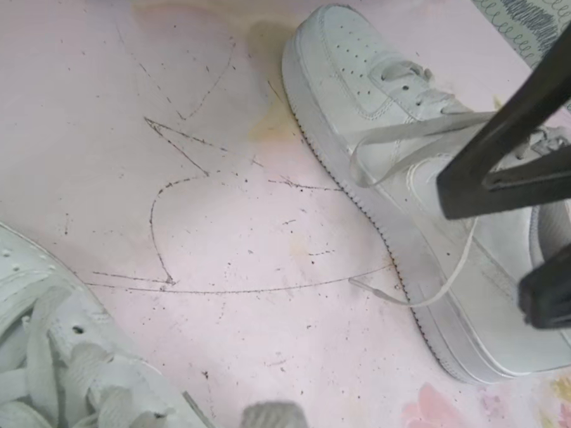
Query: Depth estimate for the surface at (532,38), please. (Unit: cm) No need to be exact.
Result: 61 cm or so.
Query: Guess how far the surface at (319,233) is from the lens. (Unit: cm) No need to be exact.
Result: 29 cm from the camera.
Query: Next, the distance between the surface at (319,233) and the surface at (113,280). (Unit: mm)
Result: I'd say 137 mm.
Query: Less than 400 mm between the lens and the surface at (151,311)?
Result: Yes.
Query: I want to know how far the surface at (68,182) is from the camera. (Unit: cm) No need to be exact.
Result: About 23 cm from the camera.
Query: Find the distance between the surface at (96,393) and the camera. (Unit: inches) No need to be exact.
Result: The depth is 5 in.
